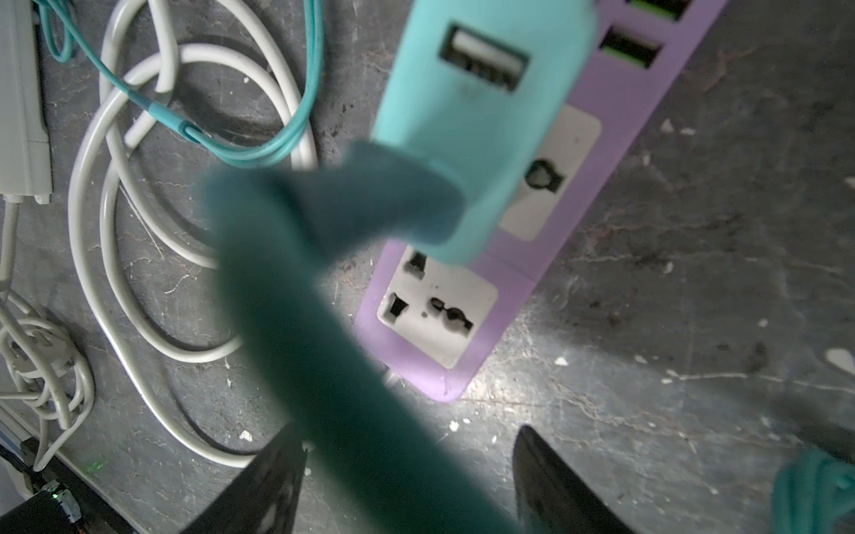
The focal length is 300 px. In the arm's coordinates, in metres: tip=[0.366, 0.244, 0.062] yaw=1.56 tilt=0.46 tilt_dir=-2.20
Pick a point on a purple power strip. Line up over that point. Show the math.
Purple power strip: pixel (513, 277)
Spot straight below the gripper: (426, 397)
Gap right in the picture ≈ 0.029 m
Gap up in the picture ≈ 0.046 m
Picture right, in the arm's axes = (cos(yaw), sin(yaw)) = (cos(1.56), sin(1.56)) = (0.011, 1.000)
Picture up, in the arm's axes = (-sin(yaw), cos(yaw)) = (-1.000, 0.011)
Move = gap right × picture right + gap up × picture up = 0.029 × (0.011, 1.000) + 0.046 × (-1.000, 0.011) = (-0.046, 0.030) m
New position = tip + move = (0.366, 0.244) + (-0.046, 0.030) = (0.320, 0.274) m
Distance to move = √((-0.046)² + 0.030²) = 0.055 m
Lined up before the move (within 0.02 m)? 0.055 ≥ 0.02, so no
